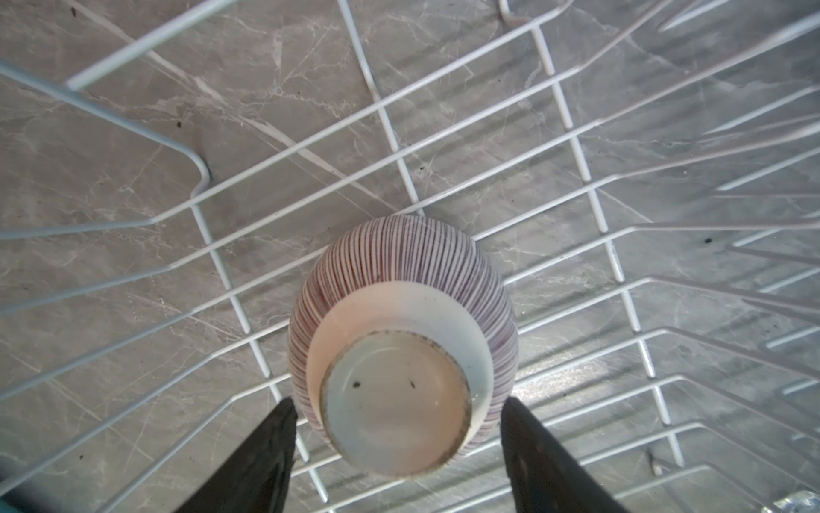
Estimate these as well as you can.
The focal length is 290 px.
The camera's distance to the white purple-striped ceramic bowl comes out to ten centimetres.
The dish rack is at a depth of eighteen centimetres.
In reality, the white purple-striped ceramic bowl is nine centimetres wide.
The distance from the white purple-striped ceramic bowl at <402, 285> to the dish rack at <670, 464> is twenty-one centimetres.
